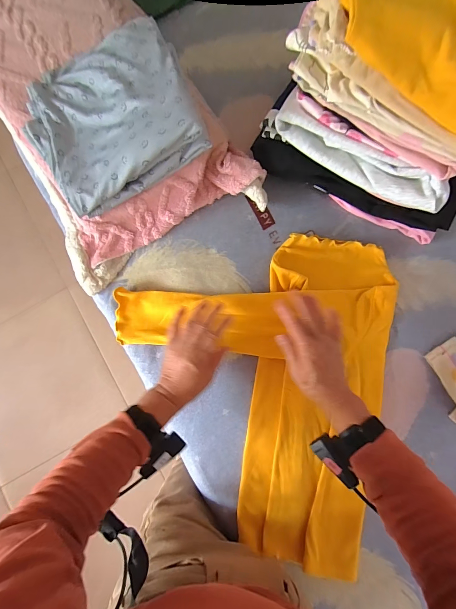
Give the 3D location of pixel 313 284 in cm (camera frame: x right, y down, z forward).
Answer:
(15.4, -3.6, 53.7)

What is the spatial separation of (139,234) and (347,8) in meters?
0.417

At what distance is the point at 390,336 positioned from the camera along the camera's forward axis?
0.524 meters

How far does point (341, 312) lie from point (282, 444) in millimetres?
245

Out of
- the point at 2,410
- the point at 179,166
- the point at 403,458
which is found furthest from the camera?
the point at 2,410

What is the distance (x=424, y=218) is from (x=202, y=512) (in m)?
0.633

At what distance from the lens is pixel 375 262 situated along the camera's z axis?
54.0 cm

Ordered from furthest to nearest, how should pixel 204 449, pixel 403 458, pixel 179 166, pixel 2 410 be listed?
pixel 2 410
pixel 204 449
pixel 179 166
pixel 403 458

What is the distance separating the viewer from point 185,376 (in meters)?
0.428

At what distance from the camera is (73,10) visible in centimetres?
50.6

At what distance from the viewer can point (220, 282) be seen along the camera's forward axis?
0.539 meters

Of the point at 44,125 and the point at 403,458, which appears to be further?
the point at 44,125

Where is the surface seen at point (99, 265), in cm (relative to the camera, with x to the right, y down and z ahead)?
(-23.7, -7.2, 54.6)

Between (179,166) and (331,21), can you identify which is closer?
(331,21)

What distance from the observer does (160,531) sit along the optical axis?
0.484 m

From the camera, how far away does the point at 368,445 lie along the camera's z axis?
0.361 meters

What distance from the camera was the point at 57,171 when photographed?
47.9 centimetres

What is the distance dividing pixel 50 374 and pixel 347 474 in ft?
4.355

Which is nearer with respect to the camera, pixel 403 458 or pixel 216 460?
pixel 403 458

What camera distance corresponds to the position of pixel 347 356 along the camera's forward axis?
511 millimetres

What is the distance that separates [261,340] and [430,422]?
1.039 feet

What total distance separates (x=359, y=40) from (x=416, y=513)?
0.534 m

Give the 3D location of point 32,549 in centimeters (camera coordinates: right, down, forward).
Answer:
(-17.1, 21.4, 26.0)
